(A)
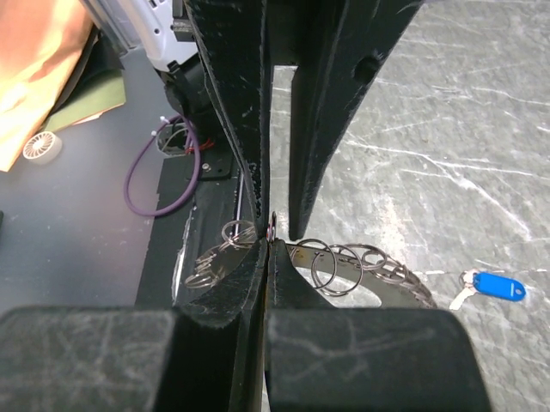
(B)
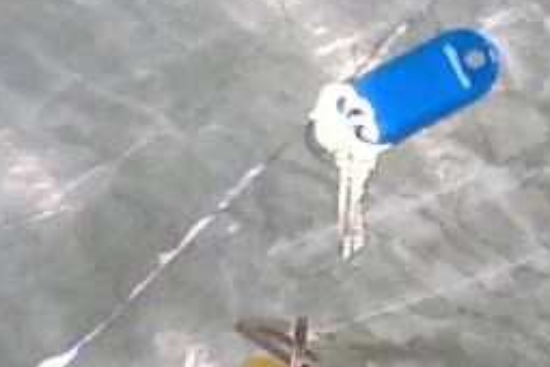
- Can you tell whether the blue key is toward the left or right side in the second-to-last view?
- Right.
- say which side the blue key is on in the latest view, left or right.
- Right.
